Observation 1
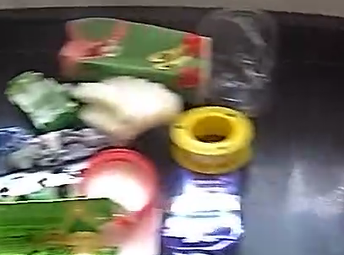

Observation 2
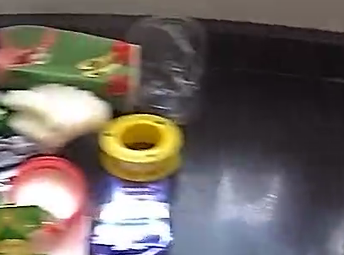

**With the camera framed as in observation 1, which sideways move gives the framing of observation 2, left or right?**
Right

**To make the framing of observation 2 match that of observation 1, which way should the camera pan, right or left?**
Left

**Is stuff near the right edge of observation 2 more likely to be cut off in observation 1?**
Yes

